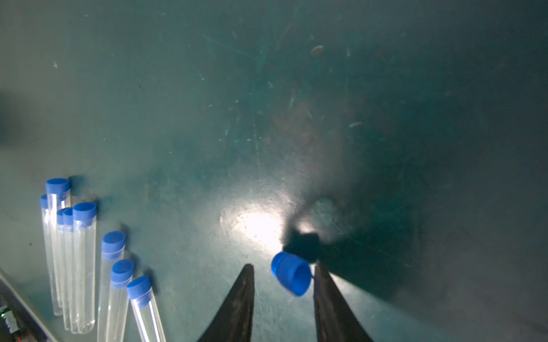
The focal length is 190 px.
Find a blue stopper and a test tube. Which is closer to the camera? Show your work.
Blue stopper: pixel (292, 272), depth ≈ 8.9 cm
Test tube: pixel (139, 290), depth ≈ 15.9 cm
Depths: 8.9 < 15.9
Answer: blue stopper
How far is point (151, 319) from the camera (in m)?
0.174
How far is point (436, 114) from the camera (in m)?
0.076
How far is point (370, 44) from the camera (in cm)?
8.1
